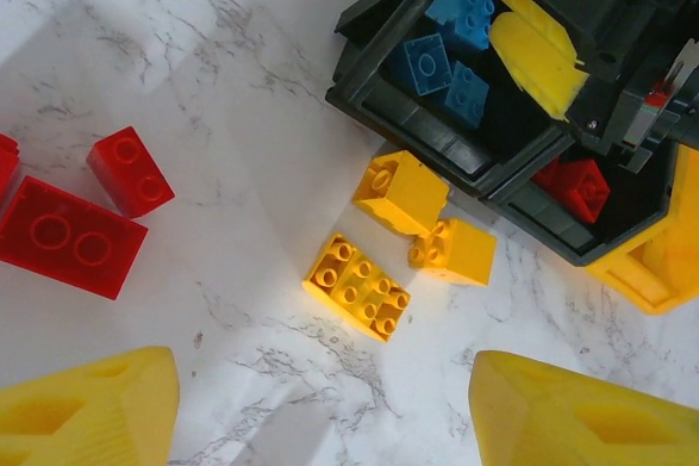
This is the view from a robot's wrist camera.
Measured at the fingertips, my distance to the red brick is 28.8 cm.
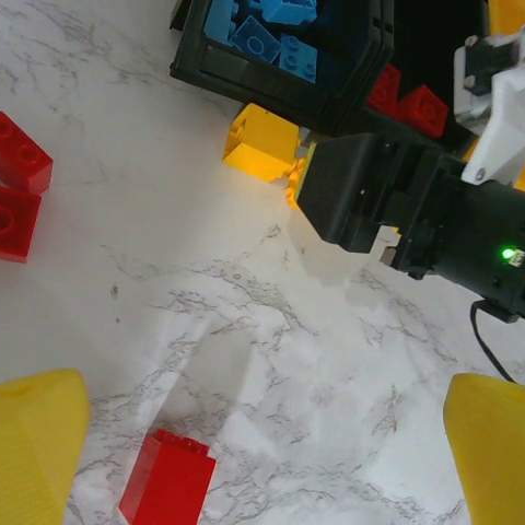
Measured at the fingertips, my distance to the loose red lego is 14.7 cm.
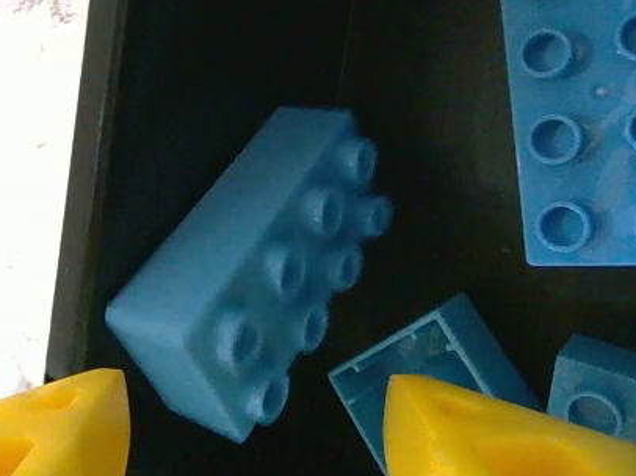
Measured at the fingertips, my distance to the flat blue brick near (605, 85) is 8.3 cm.
